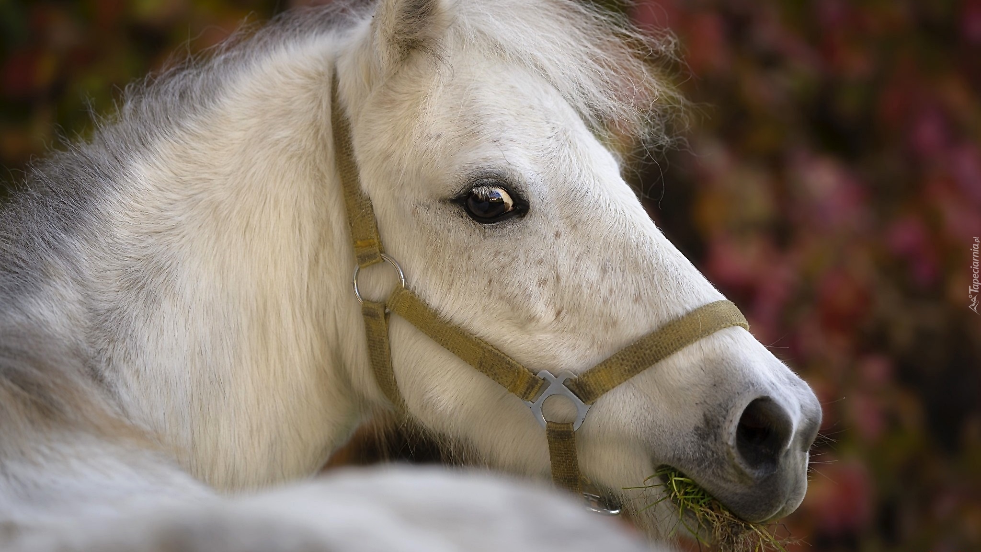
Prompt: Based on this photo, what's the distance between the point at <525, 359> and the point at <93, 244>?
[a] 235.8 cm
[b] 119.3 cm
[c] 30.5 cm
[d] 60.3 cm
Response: [c]

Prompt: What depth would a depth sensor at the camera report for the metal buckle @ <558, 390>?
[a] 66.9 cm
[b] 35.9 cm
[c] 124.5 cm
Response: [a]

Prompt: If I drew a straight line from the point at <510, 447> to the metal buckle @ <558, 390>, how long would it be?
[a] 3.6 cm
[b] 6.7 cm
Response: [b]

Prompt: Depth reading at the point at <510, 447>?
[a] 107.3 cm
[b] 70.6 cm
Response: [b]

